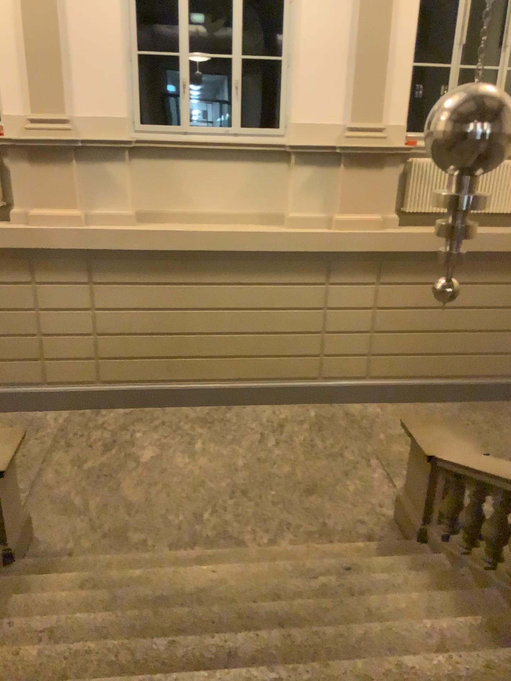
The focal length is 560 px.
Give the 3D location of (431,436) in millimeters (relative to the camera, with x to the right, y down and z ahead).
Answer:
(1370, 801, 4363)

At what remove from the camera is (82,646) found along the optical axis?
9.28 ft

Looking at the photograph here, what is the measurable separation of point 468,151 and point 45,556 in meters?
4.08

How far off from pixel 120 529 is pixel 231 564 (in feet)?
4.02

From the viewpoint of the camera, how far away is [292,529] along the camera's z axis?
15.4 ft

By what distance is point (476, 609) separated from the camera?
3191 mm

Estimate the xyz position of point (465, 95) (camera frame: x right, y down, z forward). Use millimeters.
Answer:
(1335, -1499, 3555)

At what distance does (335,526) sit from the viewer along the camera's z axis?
476 centimetres

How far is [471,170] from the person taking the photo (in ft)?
12.5

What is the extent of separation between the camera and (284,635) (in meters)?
2.88

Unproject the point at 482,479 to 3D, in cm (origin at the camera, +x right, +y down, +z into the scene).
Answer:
(150, 96, 371)

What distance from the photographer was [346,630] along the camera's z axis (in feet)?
9.53

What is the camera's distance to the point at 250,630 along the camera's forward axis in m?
2.96

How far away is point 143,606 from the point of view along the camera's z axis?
3273 millimetres
